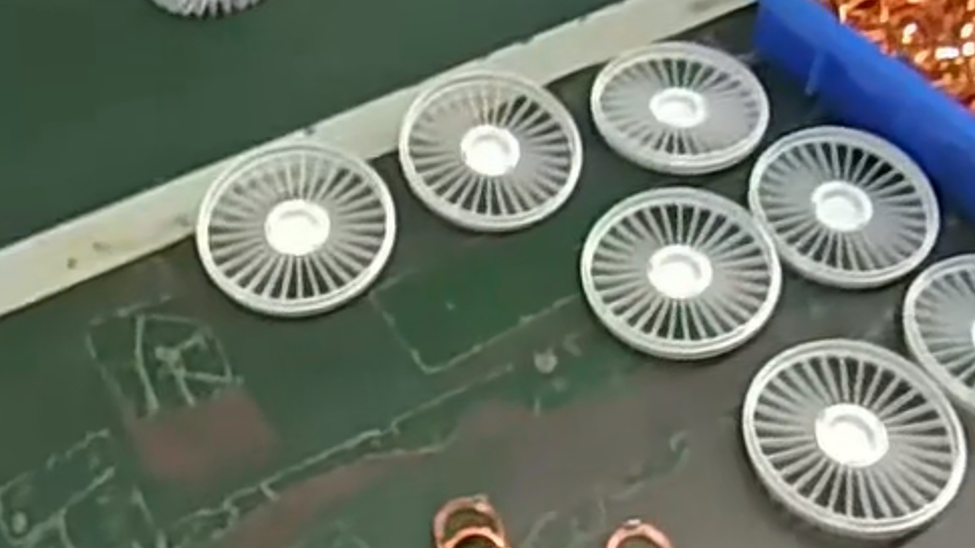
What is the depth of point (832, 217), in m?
0.569
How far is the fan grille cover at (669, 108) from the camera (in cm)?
60.8
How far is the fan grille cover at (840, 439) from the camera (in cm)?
49.8
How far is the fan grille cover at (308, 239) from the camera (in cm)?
55.5
